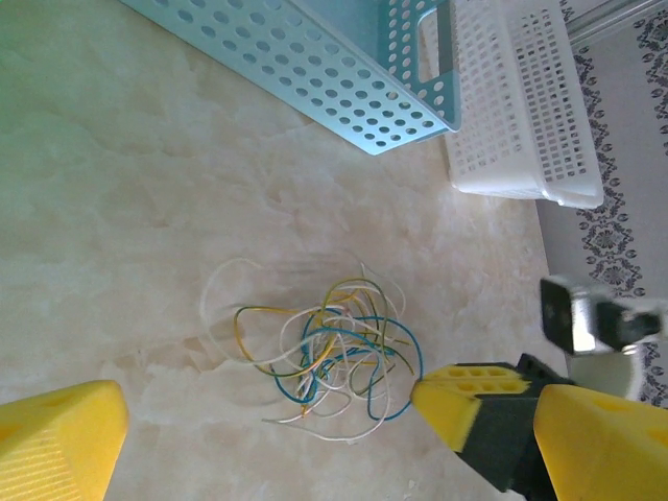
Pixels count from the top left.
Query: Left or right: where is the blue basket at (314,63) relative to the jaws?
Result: Easy: left.
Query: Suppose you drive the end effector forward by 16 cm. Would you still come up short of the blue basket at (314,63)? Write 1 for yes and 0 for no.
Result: 1
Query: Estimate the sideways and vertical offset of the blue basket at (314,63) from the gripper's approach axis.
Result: It's 1.1 cm to the left and 6.7 cm up in the gripper's frame.
